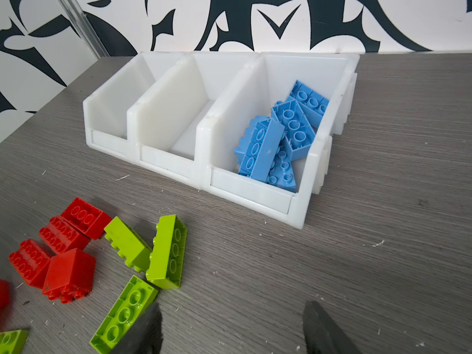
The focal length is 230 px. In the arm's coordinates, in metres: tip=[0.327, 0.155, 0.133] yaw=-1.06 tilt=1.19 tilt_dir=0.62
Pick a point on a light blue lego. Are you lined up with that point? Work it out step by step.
Light blue lego: pixel (269, 129)
Going straight down, the gripper lands at: (272, 349)
Offset right in the image ≈ 0.028 m
Offset up in the image ≈ 0.170 m
Image right, in the arm's axes = (cos(yaw), sin(yaw)) = (cos(-1.06), sin(-1.06)) = (0.489, -0.872)
Image up, in the arm's axes = (-sin(yaw), cos(yaw)) = (0.872, 0.489)
Move = offset right · image right + offset up · image up = 0.028 · (0.489, -0.872) + 0.170 · (0.872, 0.489) = (0.162, 0.059) m
Target = tip + move = (0.327, 0.155) + (0.162, 0.059) = (0.489, 0.214) m
Length of the move = √(0.162² + 0.059²) = 0.172 m
Lined up (within 0.02 m)? 0.172 ≥ 0.02, so no
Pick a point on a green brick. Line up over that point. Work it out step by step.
Green brick: pixel (139, 293)
Going straight down, the gripper lands at: (272, 349)
Offset right in the image ≈ -0.124 m
Offset up in the image ≈ 0.047 m
Image right, in the arm's axes = (cos(yaw), sin(yaw)) = (cos(-1.06), sin(-1.06)) = (0.489, -0.872)
Image up, in the arm's axes = (-sin(yaw), cos(yaw)) = (0.872, 0.489)
Move = offset right · image right + offset up · image up = -0.124 · (0.489, -0.872) + 0.047 · (0.872, 0.489) = (-0.020, 0.131) m
Target = tip + move = (0.327, 0.155) + (-0.020, 0.131) = (0.307, 0.286) m
Length of the move = √((-0.020)² + 0.131²) = 0.133 m
Lined up already (within 0.02 m)? 0.133 ≥ 0.02, so no
